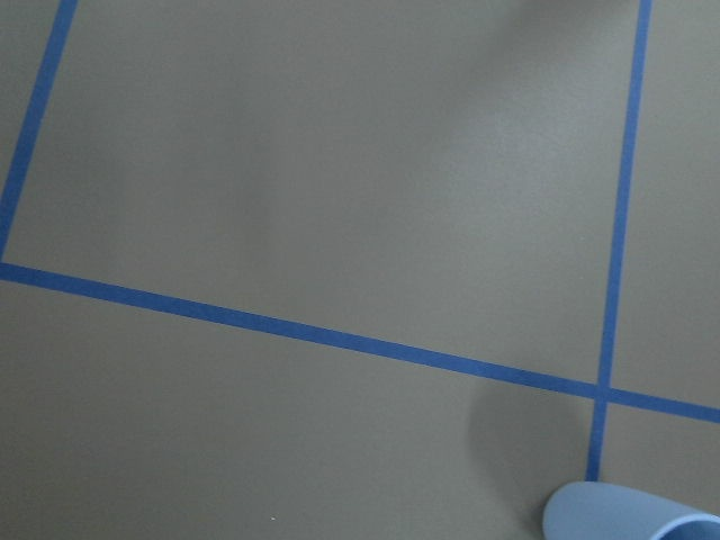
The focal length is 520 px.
Based on this photo, what's the distance between the spot at pixel (464, 419) and the spot at pixel (619, 113)? Reply in plain English. -> In the real scene, the spot at pixel (464, 419) and the spot at pixel (619, 113) are separated by 25.2 cm, point to point.
Give me the depth of the spot at pixel (619, 113). Reply in plain English. -> Relative to the camera, the spot at pixel (619, 113) sits at a depth of 38.8 cm.
Find the real distance, not the image one, between the spot at pixel (712, 89) and the spot at pixel (500, 470). Reply in plain English. -> Straight-line distance, the spot at pixel (712, 89) to the spot at pixel (500, 470): 33.3 cm.
Please determine how far apart the spot at pixel (466, 376) and the spot at pixel (379, 434) are. Reply in plain English. -> Going straight from the spot at pixel (466, 376) to the spot at pixel (379, 434) covers 6.9 cm.
Along the viewing direction, how far away is the spot at pixel (379, 434)? Reply in plain English. -> The camera sees the spot at pixel (379, 434) at a depth of 33.5 cm.
